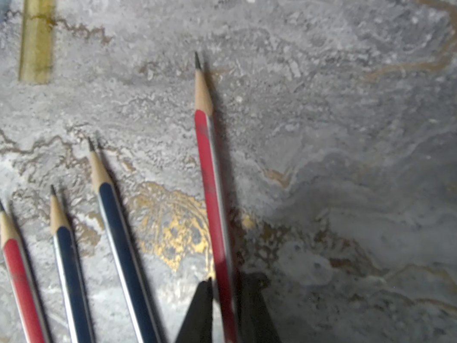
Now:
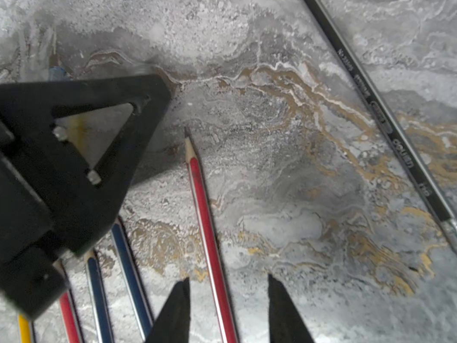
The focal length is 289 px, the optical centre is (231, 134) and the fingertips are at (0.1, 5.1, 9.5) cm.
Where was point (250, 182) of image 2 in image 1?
[350, 156]
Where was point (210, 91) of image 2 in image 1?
out of view
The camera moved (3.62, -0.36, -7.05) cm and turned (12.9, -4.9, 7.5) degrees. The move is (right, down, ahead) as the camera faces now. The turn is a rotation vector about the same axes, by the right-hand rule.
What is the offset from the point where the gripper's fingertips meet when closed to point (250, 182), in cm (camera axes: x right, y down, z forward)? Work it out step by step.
Match in image 1: (350, 156)
Lens distortion: small
Corrected for the turn = (350, 156) rotated by (-12.9, 4.9, -7.5) degrees = (392, 207)
Shift in x = 392 − 250 = 142 px
Pixels from centre = 392 − 231 = 161 px
Depth = (focal length × move right − pixels from centre × move ahead) ÷ shift = (289 × 3.62 − 161 × (-7.05)) ÷ 142 = (1046.18 − (-1135.05)) ÷ 142 = 2181.23 ÷ 142 = 15.4 cm
Right of the camera ≈ 1.0 cm
Down from the camera ≈ 2.4 cm
From the fingertips = (right, down, depth) − fingertips = (1.0, 2.4, 15.4) − (0.1, 5.1, 9.5) = (0.9, -2.7, 5.9) cm
Between the fingers? no
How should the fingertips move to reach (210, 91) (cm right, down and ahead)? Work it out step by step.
Match in image 1: out of view, so can't triangulate
Estimated depth ≈ 17.0 cm
Right of the camera = (x − centre x) × depth ÷ focal length = (210 − 231) × 17.0 ÷ 289 = -1.2 cm
Down from the camera = (y − centre y) × depth ÷ focal length = (91 − 134) × 17.0 ÷ 289 = -2.5 cm
From the fingertips = (right, down, depth) − fingertips = (-1.2, -2.5, 17.0) − (0.1, 5.1, 9.5) = (-1.3, -7.6, 7.5) cm
Between the fingers? no
